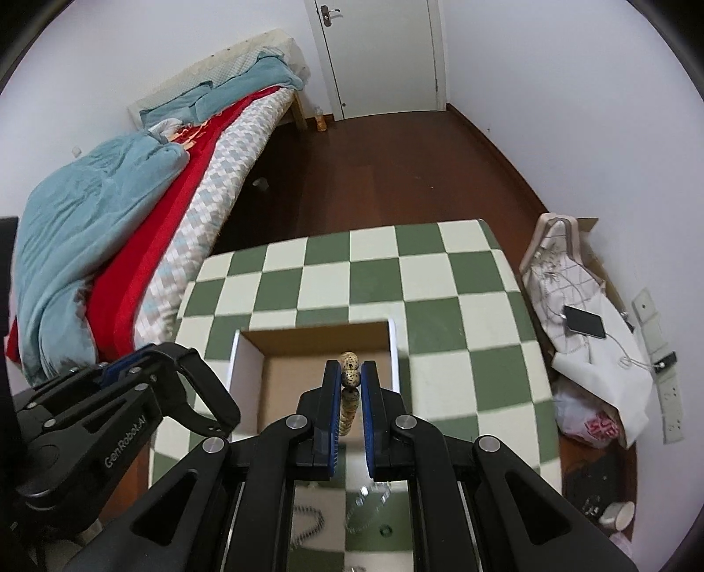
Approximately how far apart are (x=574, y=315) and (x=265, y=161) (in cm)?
190.7

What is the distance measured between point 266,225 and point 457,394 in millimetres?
1164

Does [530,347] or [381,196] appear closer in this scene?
[530,347]

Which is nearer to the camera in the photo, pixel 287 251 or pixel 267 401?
pixel 267 401

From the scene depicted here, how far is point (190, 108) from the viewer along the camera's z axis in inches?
53.49

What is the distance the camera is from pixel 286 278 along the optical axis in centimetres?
42.0

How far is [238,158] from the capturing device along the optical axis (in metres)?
0.775

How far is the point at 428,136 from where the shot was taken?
1.503 meters

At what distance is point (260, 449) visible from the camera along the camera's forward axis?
0.062m

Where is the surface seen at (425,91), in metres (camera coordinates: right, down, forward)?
(0.595, -1.641, 1.623)

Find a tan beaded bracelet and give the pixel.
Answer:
[350,396]

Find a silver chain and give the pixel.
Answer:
[308,524]

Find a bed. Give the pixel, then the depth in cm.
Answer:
(132,198), 54.1 cm

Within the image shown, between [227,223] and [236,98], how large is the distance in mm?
865

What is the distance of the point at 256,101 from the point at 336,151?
1.979ft

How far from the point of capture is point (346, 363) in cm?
12.4

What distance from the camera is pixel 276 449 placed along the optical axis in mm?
63

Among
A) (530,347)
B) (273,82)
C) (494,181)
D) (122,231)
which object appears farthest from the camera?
(273,82)

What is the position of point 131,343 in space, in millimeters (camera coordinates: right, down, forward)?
(-408, 83, 381)

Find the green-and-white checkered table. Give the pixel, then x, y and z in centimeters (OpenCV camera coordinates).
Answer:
(396,282), at (6.5, -2.4, 38.0)

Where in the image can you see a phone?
(585,321)

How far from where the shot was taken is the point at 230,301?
41.6 cm

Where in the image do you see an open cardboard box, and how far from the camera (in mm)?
[282, 383], 324 mm
